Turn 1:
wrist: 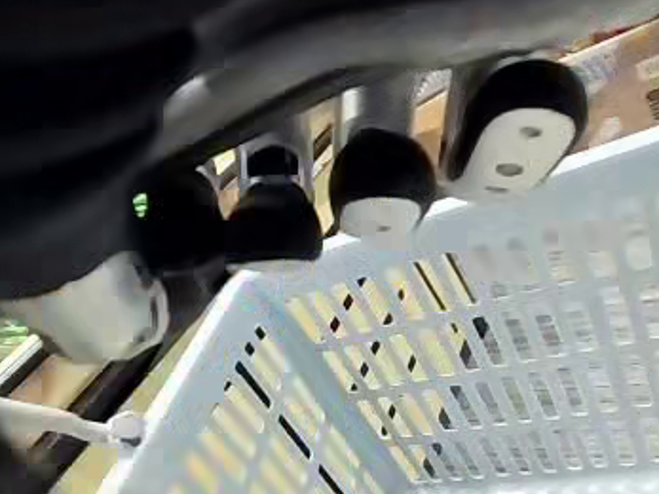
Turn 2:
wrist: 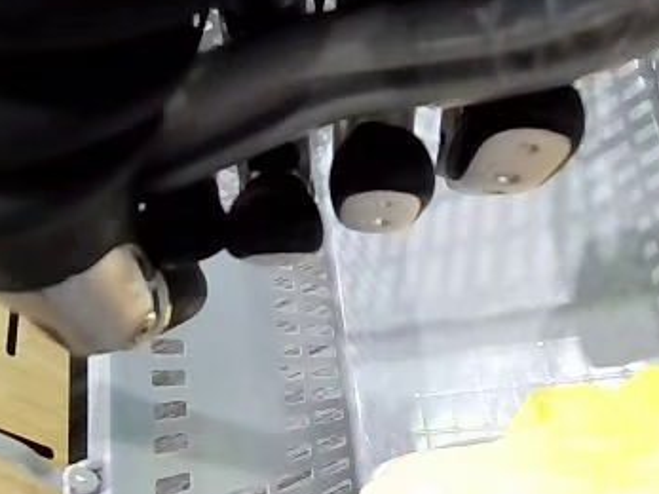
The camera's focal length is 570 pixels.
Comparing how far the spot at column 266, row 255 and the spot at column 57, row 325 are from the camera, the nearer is the spot at column 57, row 325.
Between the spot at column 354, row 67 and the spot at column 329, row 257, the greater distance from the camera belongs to the spot at column 329, row 257.
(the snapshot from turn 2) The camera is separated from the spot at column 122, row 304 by 0.091 m.
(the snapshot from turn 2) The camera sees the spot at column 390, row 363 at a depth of 0.364 m.
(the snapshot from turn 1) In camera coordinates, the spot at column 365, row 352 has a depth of 0.343 m.
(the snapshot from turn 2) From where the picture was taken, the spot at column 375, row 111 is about 0.076 m away.
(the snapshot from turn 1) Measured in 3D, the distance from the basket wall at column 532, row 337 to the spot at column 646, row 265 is 0.065 m.
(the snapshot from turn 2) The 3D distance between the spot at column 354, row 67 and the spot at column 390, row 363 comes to 0.310 m.
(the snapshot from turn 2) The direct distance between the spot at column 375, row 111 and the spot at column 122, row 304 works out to 0.051 m.
